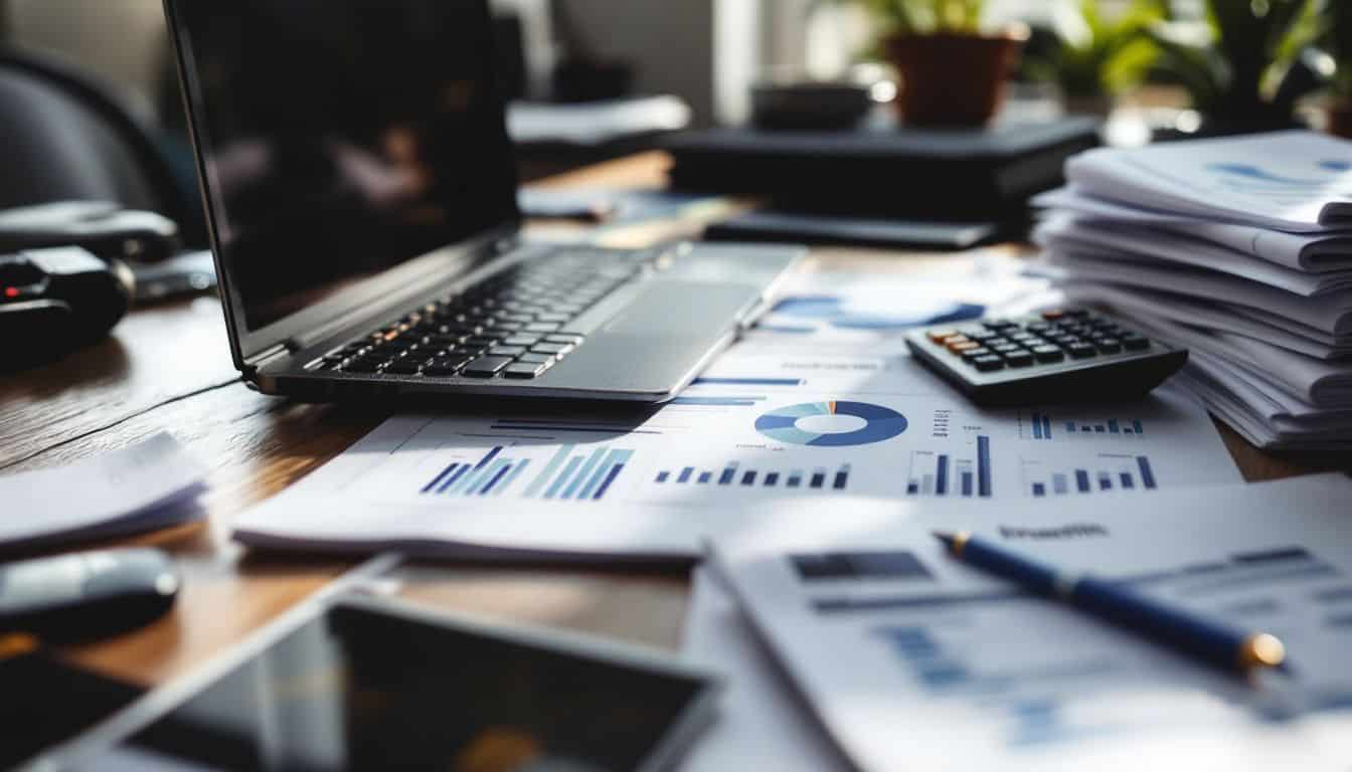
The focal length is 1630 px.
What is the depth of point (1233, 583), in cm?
51.8
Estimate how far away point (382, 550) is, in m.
0.557
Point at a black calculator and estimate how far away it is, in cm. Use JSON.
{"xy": [1046, 357], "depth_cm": 68.2}
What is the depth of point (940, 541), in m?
0.542
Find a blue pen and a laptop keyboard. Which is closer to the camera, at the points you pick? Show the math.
Blue pen: at (1124, 606), depth ≈ 49.7 cm
Laptop keyboard: at (495, 322), depth ≈ 74.0 cm
Comparison: 49.7 < 74.0
Answer: blue pen
